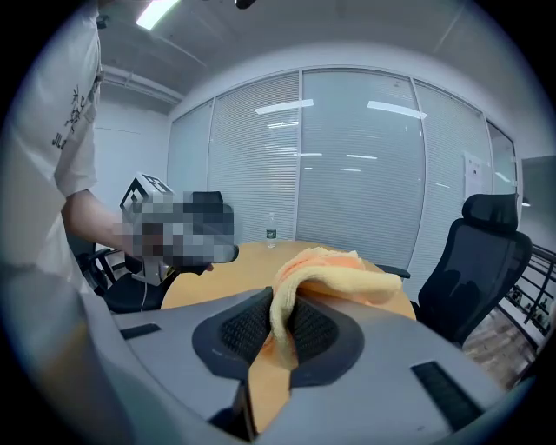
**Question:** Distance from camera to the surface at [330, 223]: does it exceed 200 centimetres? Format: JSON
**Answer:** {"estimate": false}

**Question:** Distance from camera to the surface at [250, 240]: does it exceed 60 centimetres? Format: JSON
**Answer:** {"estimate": true}

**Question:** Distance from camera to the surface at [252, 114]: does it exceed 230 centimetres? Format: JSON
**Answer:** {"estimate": false}

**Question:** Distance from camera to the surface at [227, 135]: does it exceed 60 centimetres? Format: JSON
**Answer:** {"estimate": true}

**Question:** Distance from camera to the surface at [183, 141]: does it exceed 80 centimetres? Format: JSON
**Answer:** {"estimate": true}

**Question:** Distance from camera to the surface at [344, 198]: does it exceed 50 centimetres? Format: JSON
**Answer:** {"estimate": true}

